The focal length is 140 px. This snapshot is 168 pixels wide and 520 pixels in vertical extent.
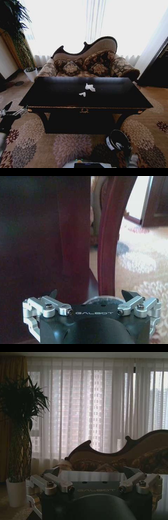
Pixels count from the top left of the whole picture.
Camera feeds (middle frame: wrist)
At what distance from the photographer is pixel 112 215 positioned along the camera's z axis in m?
0.453

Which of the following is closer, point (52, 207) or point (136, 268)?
point (52, 207)

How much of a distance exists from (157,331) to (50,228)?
785 millimetres

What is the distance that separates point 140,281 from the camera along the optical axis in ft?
3.290

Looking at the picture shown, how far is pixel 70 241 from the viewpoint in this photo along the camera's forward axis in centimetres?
87.2

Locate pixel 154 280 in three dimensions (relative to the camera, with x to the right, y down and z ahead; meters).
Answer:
(0.525, 0.150, 1.009)

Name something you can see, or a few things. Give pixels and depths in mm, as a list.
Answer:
- carved table leg (110,246): 520 mm

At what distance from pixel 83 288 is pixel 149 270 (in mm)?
612

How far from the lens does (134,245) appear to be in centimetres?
150.5

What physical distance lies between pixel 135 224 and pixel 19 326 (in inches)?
80.09

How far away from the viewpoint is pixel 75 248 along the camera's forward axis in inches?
35.53

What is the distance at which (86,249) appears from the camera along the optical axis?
3.052 feet

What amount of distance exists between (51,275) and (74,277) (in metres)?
0.153

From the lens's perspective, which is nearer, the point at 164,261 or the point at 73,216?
the point at 73,216

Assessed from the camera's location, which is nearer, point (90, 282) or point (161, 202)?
point (90, 282)

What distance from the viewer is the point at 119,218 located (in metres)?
0.468

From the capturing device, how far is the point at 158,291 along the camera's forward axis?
3.000 ft

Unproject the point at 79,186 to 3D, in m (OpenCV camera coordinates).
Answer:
(-0.025, -0.399, 0.738)
